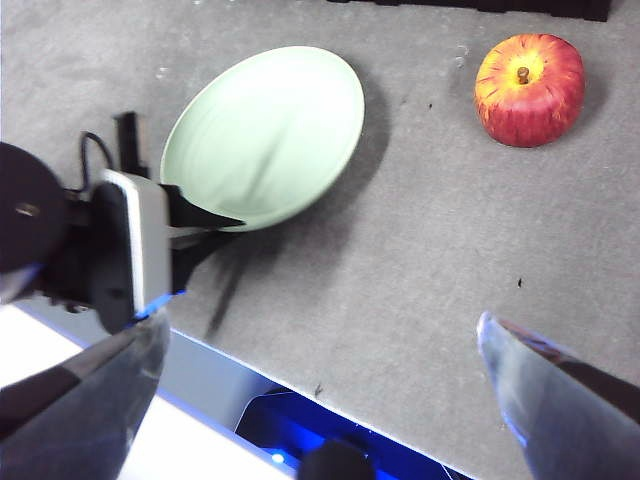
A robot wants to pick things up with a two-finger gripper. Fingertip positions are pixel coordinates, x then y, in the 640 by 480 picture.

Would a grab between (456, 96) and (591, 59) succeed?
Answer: Yes

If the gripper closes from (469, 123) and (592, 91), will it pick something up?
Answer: Yes

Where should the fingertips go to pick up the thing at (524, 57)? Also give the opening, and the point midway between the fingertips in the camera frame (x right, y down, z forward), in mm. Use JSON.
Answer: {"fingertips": [[461, 101], [600, 92]], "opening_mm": 88, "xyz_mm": [138, -98, 314]}

